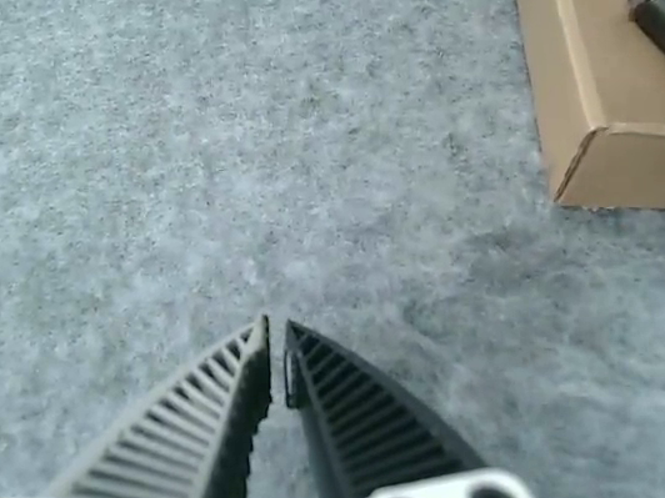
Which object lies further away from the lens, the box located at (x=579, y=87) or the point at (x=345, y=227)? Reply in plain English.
The more distant is the point at (x=345, y=227).
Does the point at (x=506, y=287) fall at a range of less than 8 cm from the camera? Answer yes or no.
No.
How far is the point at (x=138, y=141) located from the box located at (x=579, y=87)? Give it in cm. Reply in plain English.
Close to 16.7 cm.
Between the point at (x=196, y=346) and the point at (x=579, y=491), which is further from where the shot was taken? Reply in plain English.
The point at (x=196, y=346) sits farther back.
